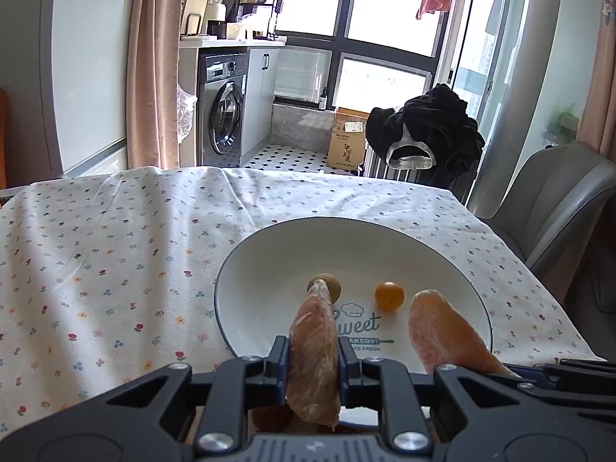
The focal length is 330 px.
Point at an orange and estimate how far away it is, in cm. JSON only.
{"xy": [388, 292], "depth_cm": 26.2}
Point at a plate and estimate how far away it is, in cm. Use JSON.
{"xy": [261, 282], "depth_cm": 25.4}
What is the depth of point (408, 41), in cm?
210.4
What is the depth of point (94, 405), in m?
0.06
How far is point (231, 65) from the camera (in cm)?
152.8
